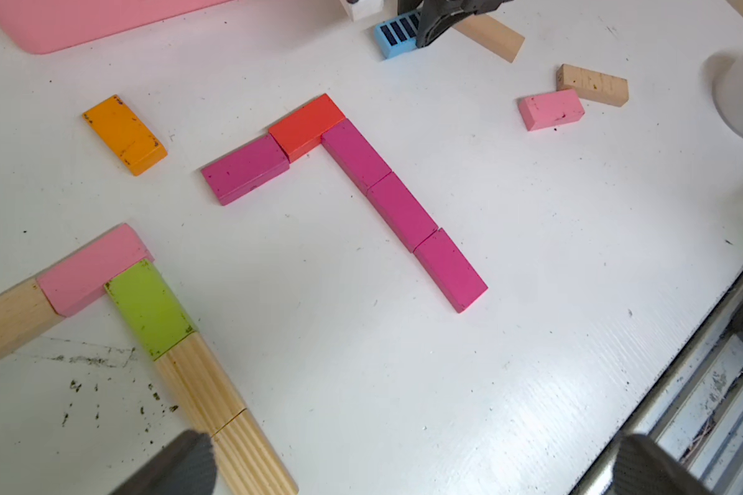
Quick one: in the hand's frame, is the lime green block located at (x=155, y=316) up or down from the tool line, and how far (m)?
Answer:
0.090 m down
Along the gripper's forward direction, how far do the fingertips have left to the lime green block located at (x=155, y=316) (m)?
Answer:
0.155 m
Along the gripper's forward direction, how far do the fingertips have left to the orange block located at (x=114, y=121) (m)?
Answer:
0.248 m
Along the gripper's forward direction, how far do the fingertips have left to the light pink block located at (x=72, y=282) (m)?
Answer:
0.163 m
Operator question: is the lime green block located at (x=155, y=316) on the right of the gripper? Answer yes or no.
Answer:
No
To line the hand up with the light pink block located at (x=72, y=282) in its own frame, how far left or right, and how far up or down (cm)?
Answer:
22.6 cm to the left, 7.1 cm down
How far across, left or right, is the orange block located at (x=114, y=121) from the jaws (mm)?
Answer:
228 mm to the left
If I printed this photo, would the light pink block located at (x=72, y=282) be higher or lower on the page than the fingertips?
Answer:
Higher
